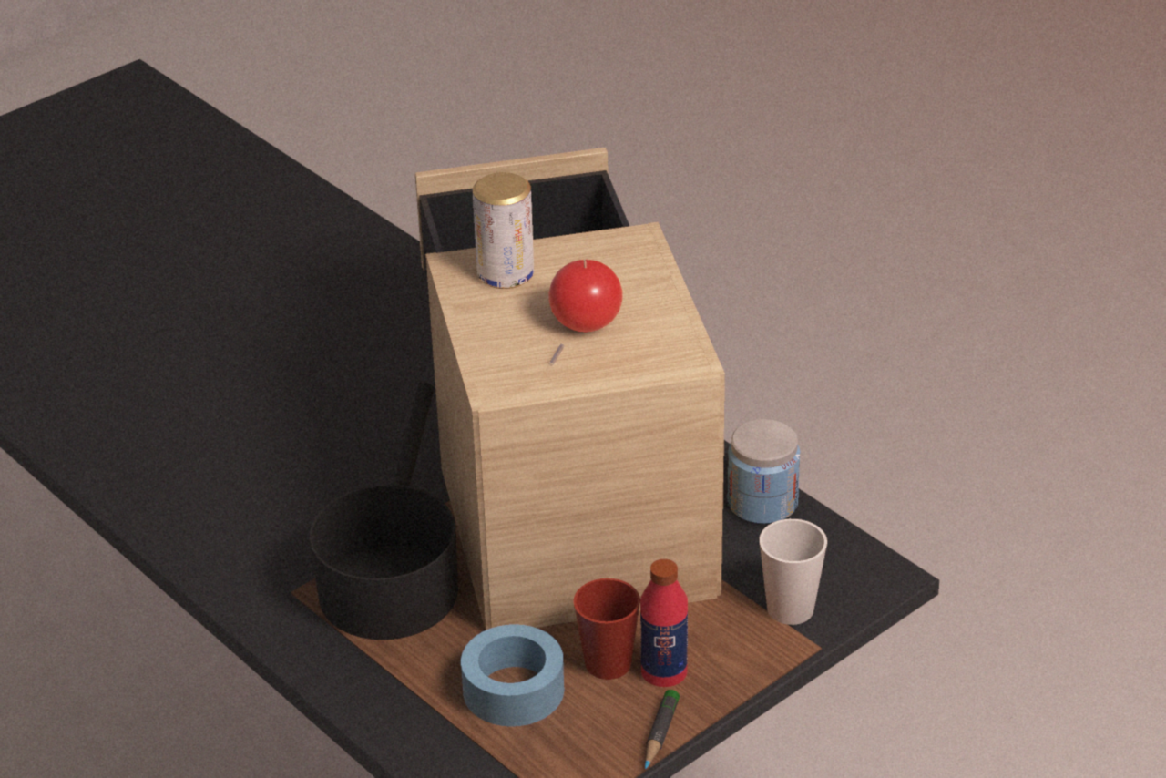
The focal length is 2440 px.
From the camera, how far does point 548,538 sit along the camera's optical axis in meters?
2.755

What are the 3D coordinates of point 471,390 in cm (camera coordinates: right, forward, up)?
(-12.2, 265.7, -0.1)

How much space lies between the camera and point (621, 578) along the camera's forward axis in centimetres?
281.5

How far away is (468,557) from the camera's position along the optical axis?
2.895 metres

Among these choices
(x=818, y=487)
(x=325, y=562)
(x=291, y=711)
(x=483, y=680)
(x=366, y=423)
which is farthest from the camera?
(x=818, y=487)

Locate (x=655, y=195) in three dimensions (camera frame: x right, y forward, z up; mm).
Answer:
(150, 5033, 400)

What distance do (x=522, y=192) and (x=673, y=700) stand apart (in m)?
0.593

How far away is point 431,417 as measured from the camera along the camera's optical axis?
3157 millimetres

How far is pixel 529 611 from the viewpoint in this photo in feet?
9.235

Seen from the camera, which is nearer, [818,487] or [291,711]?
[291,711]

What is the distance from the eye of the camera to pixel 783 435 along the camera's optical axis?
2.945 metres

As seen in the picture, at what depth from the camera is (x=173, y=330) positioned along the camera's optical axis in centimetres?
332.4

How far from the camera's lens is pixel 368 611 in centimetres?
279.4

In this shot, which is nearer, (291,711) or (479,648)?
(479,648)

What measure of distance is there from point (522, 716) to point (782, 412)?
1.828 m

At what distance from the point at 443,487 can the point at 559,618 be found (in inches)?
11.61

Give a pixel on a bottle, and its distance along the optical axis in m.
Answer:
(664,627), 2.693 m

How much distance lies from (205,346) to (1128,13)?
301.7cm
